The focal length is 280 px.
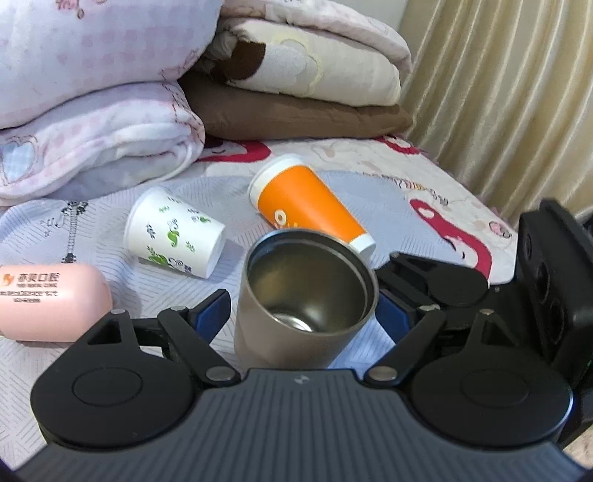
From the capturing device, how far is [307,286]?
16.5 centimetres

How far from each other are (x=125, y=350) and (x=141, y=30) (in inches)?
12.75

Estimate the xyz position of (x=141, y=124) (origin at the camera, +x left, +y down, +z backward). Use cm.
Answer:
(19.3, -12.8, -28.1)

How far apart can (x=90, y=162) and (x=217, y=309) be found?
11.26 inches

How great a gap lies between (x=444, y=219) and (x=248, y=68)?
0.489 m

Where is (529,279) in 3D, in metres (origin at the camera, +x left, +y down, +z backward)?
(-0.136, 0.029, -0.119)

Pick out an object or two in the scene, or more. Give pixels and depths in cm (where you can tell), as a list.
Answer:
- orange paper cup (308, 207): 27.2 cm
- pink case (48, 297)
- white leaf-print paper cup (174, 233): 21.1 cm
- grey steel cup (297, 315): 17.3 cm

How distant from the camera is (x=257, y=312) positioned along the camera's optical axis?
114 mm

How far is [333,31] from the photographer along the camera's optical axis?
49.4 centimetres

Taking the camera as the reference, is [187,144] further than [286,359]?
Yes

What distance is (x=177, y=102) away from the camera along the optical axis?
12.87 inches

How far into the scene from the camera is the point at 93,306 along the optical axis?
146 mm

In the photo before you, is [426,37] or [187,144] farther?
[426,37]

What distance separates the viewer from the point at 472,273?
6.28 inches

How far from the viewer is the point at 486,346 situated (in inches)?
2.50

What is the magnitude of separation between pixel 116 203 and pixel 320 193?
0.778 ft

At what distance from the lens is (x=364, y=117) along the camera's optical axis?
66.8 cm

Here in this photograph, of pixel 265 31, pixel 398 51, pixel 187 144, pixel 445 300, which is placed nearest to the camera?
pixel 445 300
